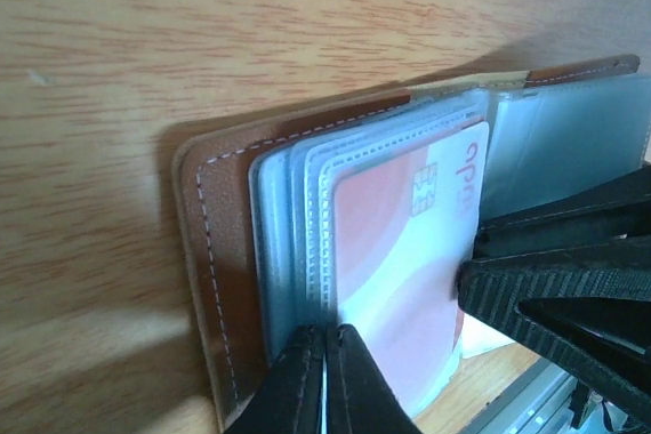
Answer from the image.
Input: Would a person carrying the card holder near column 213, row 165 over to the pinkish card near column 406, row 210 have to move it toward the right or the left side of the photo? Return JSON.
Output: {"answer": "right"}
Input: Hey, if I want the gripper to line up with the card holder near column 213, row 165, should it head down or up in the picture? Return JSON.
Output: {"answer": "up"}
